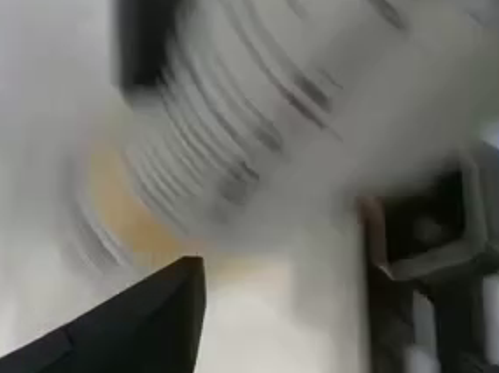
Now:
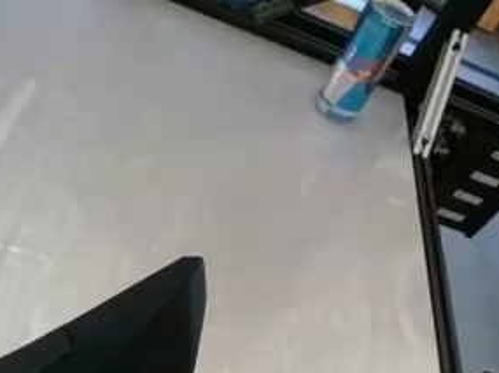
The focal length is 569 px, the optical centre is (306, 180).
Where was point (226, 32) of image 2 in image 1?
out of view
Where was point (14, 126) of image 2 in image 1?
out of view
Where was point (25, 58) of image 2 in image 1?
out of view
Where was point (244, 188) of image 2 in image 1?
out of view
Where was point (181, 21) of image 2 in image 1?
out of view
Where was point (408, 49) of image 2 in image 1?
out of view
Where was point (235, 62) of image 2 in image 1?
out of view
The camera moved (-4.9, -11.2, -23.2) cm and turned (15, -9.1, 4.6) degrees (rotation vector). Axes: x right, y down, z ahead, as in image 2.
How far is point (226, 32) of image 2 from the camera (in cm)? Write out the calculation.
Same point in image 1: out of view, so can't triangulate
Depth ≈ 65.4 cm
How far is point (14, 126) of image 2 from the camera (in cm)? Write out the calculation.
Same point in image 1: out of view, so can't triangulate
Depth ≈ 44.5 cm
